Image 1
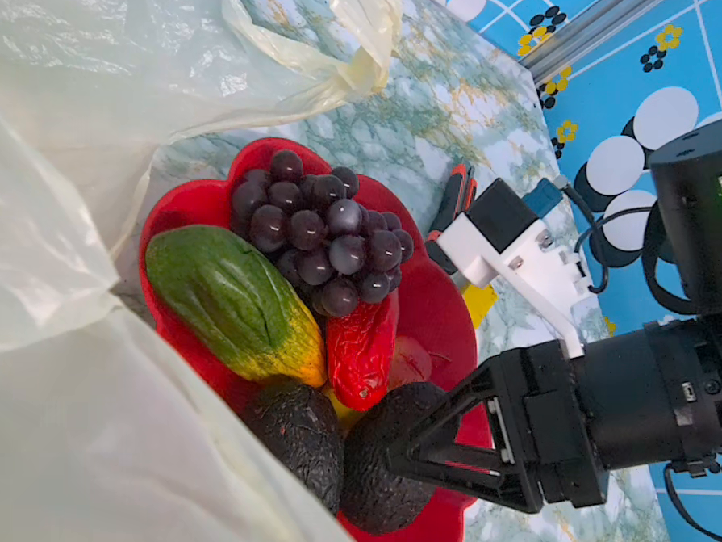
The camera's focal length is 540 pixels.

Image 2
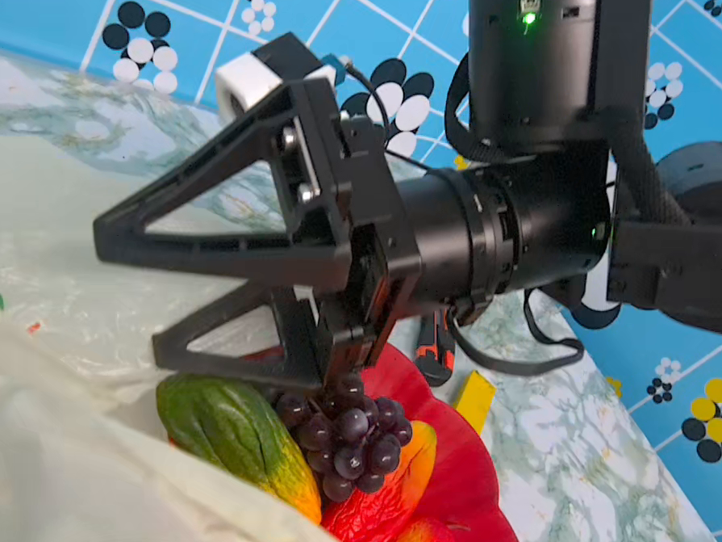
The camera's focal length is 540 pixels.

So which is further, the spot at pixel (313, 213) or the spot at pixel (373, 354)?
The spot at pixel (373, 354)

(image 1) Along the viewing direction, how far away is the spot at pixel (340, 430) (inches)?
11.8 in

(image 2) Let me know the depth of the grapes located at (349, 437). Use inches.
11.9 in

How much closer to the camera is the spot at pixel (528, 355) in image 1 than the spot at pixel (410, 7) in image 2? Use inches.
17.0 in

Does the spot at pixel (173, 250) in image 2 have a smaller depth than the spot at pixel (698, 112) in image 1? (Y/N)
Y

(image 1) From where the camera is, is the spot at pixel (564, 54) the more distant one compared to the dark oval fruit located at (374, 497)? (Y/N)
Y

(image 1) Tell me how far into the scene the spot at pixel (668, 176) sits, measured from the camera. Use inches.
8.5 in

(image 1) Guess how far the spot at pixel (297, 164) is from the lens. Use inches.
11.9 in

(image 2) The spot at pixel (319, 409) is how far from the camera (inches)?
12.3 in

